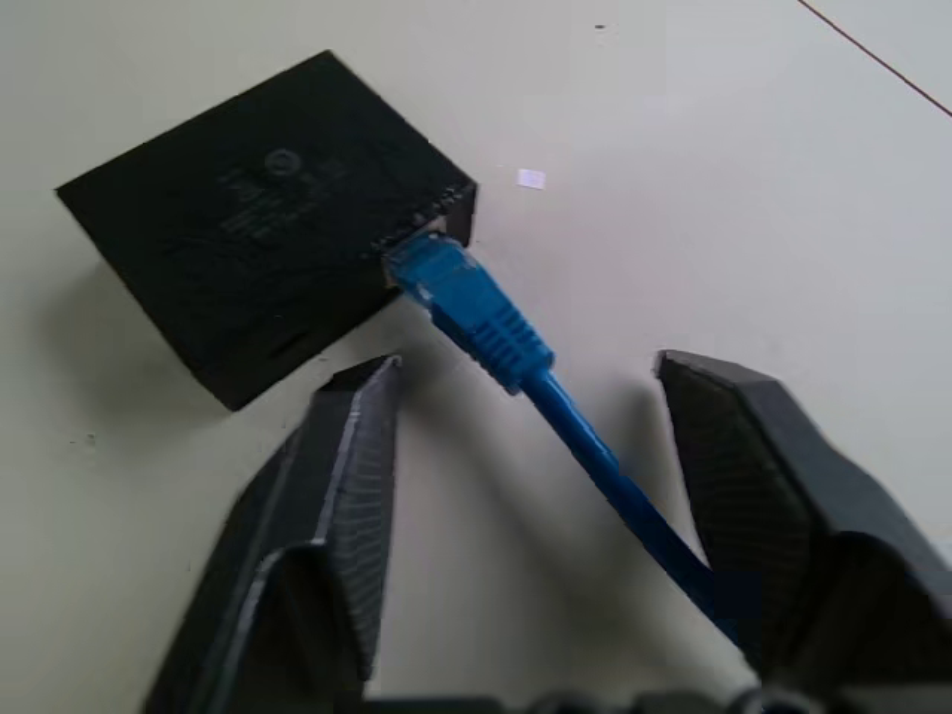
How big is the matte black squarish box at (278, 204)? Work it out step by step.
True span ≈ 5.8 cm
Opposite edges: (143, 306), (399, 114)
Span in the image = √((399 - 143)² + (306 - 114)²) = 320 px
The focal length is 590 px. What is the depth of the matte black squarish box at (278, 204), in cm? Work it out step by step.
Distance = focal length · true span / span in the image = 590 · 5.8 / 320 = 10.7 cm
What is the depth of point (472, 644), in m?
0.09
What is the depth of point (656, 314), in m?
0.12
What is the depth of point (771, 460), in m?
0.07
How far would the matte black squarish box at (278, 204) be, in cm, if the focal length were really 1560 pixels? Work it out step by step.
Distance = focal length · true span / span in the image = 1560 · 5.8 / 320 = 28.3 cm
